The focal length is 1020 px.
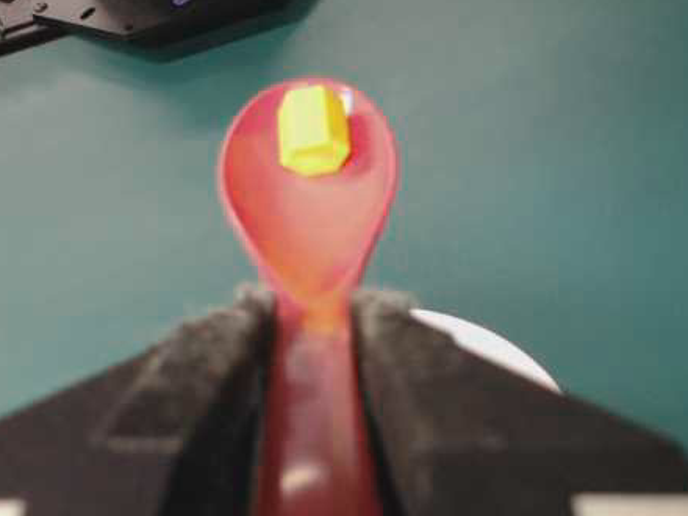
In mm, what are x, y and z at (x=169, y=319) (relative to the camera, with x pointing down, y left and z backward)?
(29, 81, -471)

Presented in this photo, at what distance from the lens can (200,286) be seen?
0.482 metres

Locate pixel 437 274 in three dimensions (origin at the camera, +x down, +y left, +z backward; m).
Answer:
(0.007, -0.042, -0.459)

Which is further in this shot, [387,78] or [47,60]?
[47,60]

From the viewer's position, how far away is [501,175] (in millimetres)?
493

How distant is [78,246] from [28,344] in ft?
0.209

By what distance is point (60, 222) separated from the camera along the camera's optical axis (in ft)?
1.755

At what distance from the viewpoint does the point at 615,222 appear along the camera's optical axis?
0.458 metres

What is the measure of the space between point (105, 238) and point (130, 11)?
17.1 centimetres

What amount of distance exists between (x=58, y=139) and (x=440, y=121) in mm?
222

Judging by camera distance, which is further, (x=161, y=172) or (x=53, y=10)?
(x=53, y=10)

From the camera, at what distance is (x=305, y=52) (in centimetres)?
59.4

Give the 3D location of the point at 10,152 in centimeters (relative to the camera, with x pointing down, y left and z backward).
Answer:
(-6.1, 19.4, -58.7)

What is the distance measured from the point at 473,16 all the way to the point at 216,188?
182 mm

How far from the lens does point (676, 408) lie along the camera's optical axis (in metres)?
0.388

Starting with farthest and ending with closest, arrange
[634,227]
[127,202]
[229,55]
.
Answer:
1. [229,55]
2. [127,202]
3. [634,227]

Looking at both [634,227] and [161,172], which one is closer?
[634,227]

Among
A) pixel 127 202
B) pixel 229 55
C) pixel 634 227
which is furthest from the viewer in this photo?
pixel 229 55

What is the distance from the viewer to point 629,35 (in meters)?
0.545

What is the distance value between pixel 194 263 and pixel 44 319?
0.077 meters

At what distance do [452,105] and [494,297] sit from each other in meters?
0.135

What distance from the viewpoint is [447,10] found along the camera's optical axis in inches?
23.42

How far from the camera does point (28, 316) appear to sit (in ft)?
1.612
